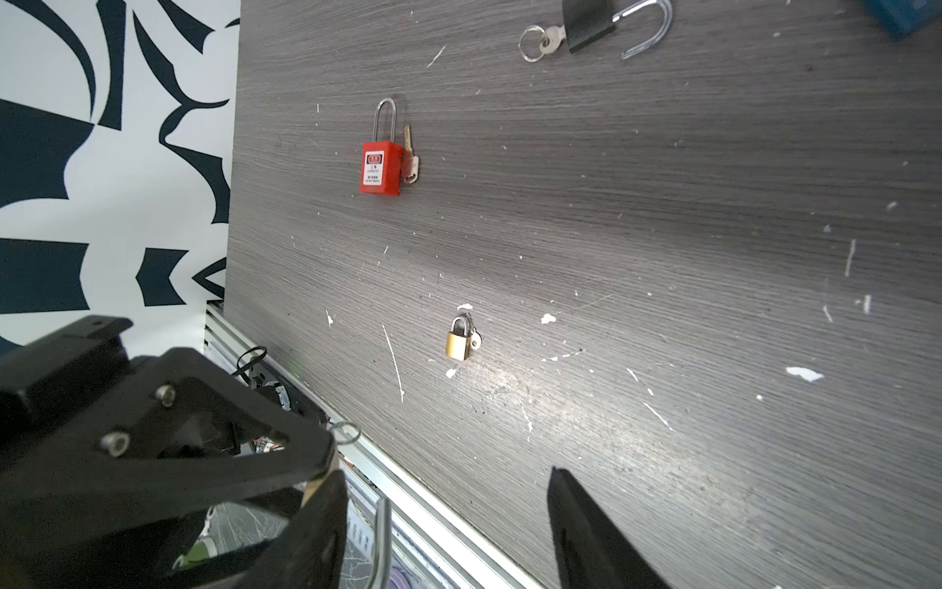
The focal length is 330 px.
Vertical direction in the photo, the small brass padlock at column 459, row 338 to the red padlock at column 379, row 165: up.
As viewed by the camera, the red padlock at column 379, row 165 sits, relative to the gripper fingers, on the left.
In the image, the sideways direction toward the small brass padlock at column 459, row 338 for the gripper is right.
